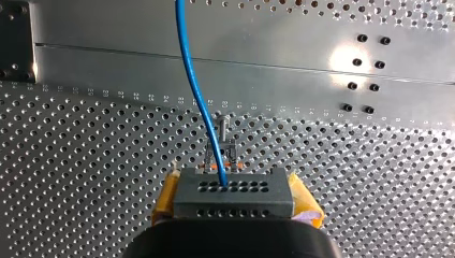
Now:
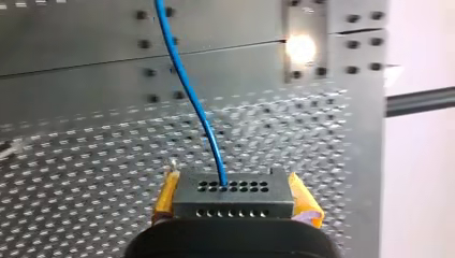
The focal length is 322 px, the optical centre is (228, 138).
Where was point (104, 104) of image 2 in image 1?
[306, 103]
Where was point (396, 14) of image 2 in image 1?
out of view
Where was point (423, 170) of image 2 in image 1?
out of view
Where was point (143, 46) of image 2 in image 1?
[356, 64]
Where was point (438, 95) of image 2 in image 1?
out of view
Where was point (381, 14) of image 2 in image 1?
out of view
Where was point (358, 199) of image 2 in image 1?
out of view
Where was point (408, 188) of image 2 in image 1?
out of view
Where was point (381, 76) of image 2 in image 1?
out of view
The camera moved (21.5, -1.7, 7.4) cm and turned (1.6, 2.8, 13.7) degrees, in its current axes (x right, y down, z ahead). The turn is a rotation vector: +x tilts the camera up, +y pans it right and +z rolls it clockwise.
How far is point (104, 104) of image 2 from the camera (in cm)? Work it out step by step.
Match in image 1: (306, 103)
Lens distortion: small
Corrected for the turn = (306, 103) rotated by (-1.6, -2.8, -13.7) degrees = (280, 97)
Shift in x = 280 - 104 = 176 px
Pixels from centre = 280 - 228 = 52 px
Depth = (focal length × move right - pixels from centre × move ahead) / shift = (322 × 21.5 - 52 × 7.4) / 176 = (6923 - 384.8) / 176 = 6538.2 / 176 = 37.1 cm
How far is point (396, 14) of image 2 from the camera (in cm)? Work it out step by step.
Match in image 1: out of view, so can't triangulate
Depth by eye ≈ 41.9 cm
